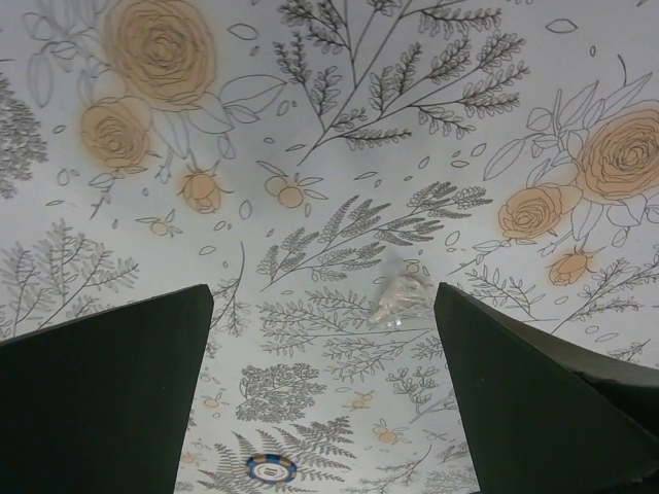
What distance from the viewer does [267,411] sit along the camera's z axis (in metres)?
0.265

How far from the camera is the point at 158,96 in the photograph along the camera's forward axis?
15.1cm

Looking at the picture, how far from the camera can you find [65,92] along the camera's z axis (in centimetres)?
15.2

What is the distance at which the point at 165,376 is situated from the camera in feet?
0.340

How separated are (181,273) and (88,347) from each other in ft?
0.419

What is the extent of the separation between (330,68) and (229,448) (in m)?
0.270

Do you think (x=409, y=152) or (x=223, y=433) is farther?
(x=223, y=433)

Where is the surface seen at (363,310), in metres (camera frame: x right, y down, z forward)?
(0.019, 0.032, 0.210)

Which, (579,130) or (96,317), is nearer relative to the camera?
(96,317)

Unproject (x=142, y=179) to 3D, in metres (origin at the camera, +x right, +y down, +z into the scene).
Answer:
(-0.079, -0.029, 0.171)

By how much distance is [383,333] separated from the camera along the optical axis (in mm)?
220

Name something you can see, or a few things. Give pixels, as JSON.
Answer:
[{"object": "small clear plastic scrap", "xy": [402, 293]}]

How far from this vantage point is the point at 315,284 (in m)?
0.202

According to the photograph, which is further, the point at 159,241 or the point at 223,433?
the point at 223,433

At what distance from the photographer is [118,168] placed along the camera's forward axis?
16.9 cm

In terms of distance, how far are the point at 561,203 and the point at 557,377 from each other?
12.0 centimetres

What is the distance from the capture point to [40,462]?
64mm

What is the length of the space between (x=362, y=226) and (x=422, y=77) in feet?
0.217
